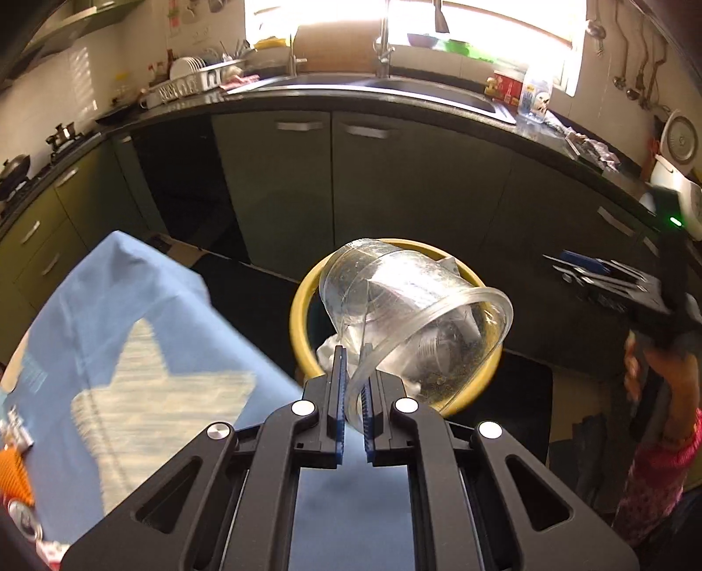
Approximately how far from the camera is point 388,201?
0.630 m

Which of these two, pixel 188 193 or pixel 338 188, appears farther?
pixel 188 193

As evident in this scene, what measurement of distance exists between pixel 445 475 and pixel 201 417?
183 millimetres

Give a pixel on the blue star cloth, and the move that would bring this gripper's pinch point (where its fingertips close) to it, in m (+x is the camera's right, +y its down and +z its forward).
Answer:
[131,352], offset (-0.205, 0.024, 0.060)

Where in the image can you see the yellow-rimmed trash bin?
(301,307)

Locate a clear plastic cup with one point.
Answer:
[408, 316]

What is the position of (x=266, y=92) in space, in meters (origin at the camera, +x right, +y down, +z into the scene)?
(-0.213, -0.516, 0.542)

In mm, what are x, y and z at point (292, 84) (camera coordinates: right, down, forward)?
(-187, -684, 695)

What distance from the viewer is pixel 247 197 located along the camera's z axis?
807mm

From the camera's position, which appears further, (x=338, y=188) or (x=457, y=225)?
(x=338, y=188)

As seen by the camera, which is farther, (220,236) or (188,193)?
(220,236)

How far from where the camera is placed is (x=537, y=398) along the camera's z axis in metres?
0.776

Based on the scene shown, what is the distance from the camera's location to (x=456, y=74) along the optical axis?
69.4 centimetres

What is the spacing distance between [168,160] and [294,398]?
1073 millimetres

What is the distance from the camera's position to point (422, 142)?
0.484 meters

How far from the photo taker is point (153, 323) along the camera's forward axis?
21.2 cm

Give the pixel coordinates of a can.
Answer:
(22,523)

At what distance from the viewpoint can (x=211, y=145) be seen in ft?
2.231

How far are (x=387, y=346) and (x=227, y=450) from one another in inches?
2.44

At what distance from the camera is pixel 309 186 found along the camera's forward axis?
68.6 cm

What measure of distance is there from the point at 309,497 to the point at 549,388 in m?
1.080
